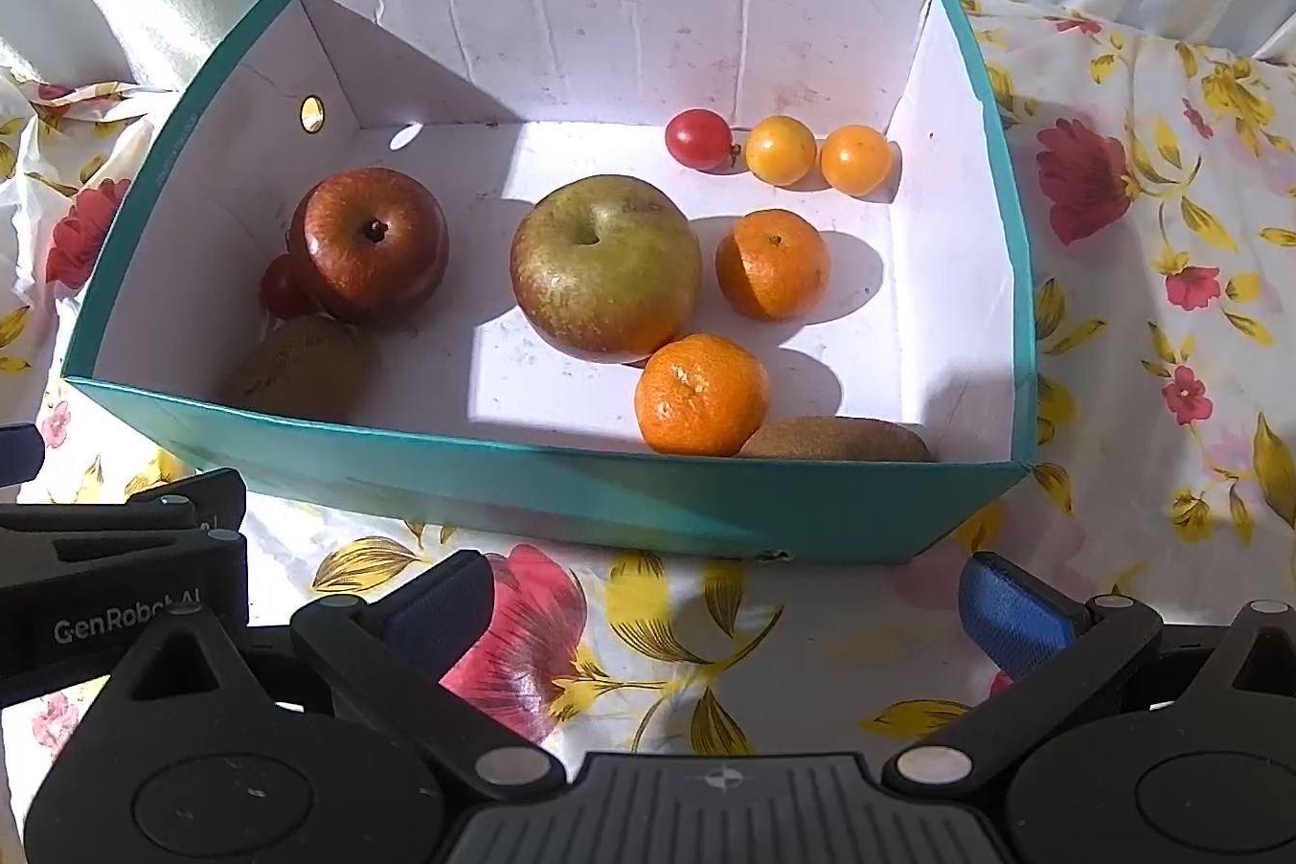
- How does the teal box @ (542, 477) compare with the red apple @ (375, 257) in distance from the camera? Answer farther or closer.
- Closer.
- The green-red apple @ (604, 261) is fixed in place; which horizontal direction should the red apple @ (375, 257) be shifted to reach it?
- Right.
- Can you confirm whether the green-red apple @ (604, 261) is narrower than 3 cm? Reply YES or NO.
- NO.
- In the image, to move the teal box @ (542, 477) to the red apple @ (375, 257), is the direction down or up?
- Up.
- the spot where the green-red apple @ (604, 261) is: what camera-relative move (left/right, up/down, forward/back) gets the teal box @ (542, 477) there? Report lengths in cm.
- 0.5 cm right, 6.2 cm up, 6.3 cm forward.
